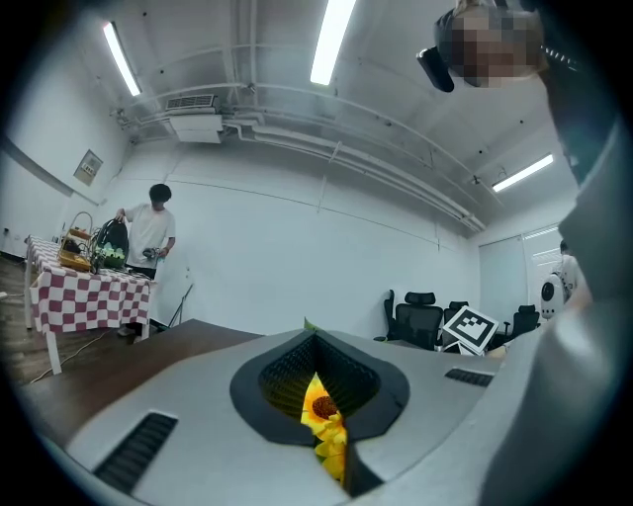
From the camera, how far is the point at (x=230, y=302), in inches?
61.4 inches
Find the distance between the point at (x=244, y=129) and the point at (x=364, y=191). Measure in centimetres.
201.3 centimetres
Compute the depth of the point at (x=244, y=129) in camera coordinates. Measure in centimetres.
161.6 centimetres
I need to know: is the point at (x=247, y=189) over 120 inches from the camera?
Nope
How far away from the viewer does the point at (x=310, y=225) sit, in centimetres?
193.1 centimetres
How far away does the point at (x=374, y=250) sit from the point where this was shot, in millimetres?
2054 millimetres
